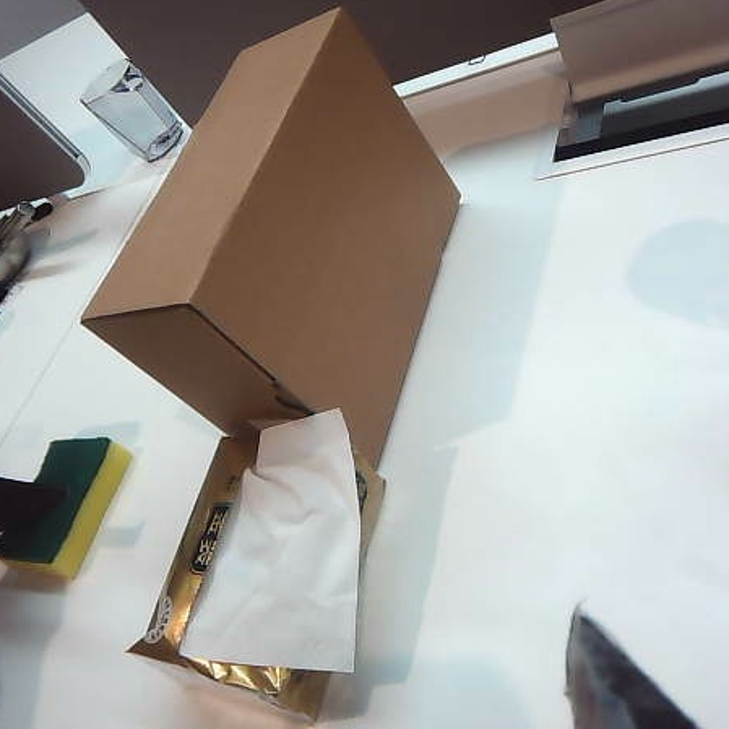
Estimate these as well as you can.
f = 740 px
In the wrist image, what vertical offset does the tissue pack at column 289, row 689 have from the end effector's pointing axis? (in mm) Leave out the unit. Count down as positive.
249
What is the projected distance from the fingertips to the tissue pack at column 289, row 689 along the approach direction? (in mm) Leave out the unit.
153
